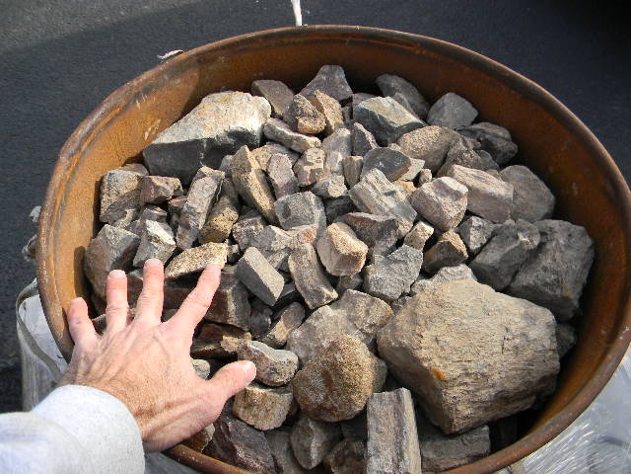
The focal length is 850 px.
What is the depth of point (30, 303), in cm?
96.4
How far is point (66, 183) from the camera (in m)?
0.892
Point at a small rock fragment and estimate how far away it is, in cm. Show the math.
Pixel: (385, 118)
Edge pixels: (353, 109), (419, 127)
Span in the image = √((419 - 353)² + (127 - 109)²) = 68 px
Actual span ≈ 8.6 cm
Distance = focal length · actual span / span in the image = 850 · 8.6 / 68 = 107.5 cm
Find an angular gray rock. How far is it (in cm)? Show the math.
Pixel: (455, 353)
Edge pixels: (379, 347), (558, 360)
Span in the image = √((558 - 379)² + (360 - 347)²) = 179 px
Actual span ≈ 17.9 cm
Distance = focal length · actual span / span in the image = 850 · 17.9 / 179 = 85.0 cm
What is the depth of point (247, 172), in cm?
97.5
